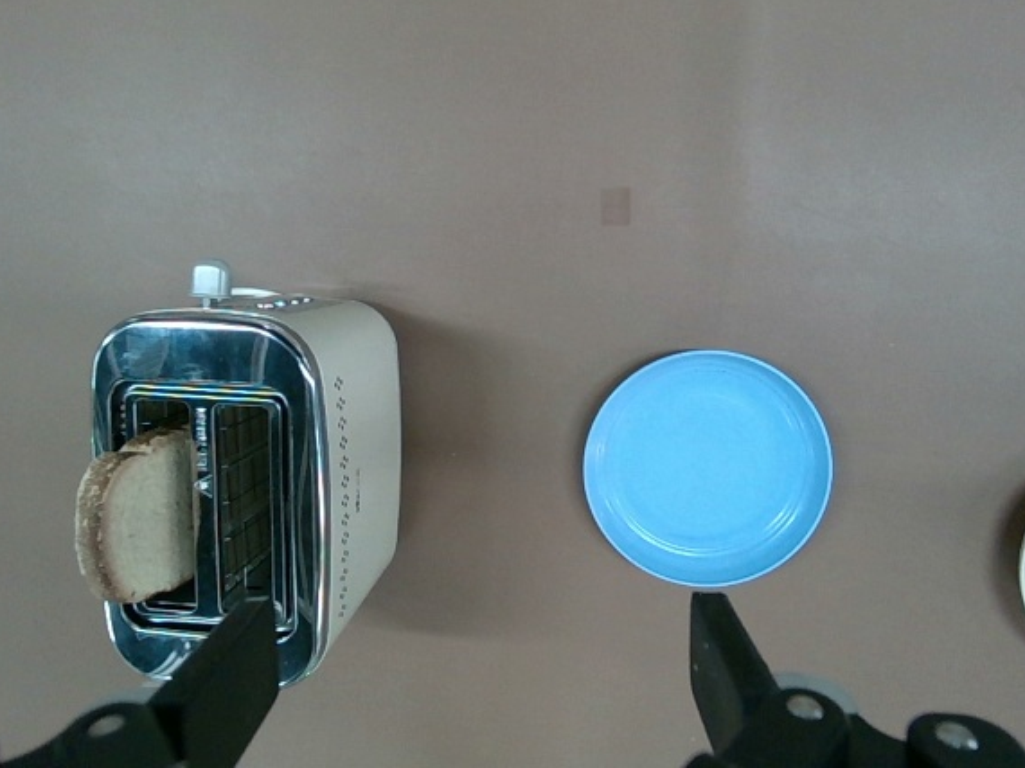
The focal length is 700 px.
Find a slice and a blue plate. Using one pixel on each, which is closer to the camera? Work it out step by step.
Slice: pixel (137, 502), depth ≈ 41.8 cm
Blue plate: pixel (709, 445), depth ≈ 57.9 cm
Depths: 41.8 < 57.9
Answer: slice
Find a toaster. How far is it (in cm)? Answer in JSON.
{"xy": [281, 382], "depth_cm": 42.2}
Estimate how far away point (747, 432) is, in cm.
57.4
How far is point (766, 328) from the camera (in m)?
0.568
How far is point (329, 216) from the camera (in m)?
0.592
